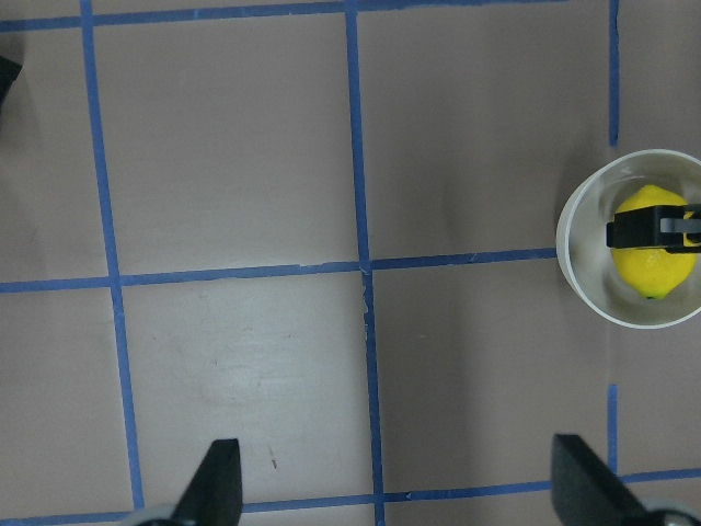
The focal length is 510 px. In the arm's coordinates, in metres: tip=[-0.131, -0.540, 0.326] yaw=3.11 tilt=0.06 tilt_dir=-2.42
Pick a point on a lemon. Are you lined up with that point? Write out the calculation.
Lemon: at (653, 271)
Going straight down, the gripper lands at: (354, 299)
Offset right in the image ≈ 0.253 m
Offset up in the image ≈ 0.027 m
Image right, in the arm's axes = (cos(yaw), sin(yaw)) = (cos(3.11), sin(3.11)) = (-1.000, 0.032)
Image up, in the arm's axes = (-sin(yaw), cos(yaw)) = (-0.032, -1.000)
Move = offset right × image right + offset up × image up = 0.253 × (-1.000, 0.032) + 0.027 × (-0.032, -1.000) = (-0.254, -0.019) m
New position = tip + move = (-0.131, -0.540) + (-0.254, -0.019) = (-0.385, -0.559) m
Distance to move = √((-0.254)² + (-0.019)²) = 0.255 m
Lined up (within 0.02 m)? 0.255 ≥ 0.02, so no
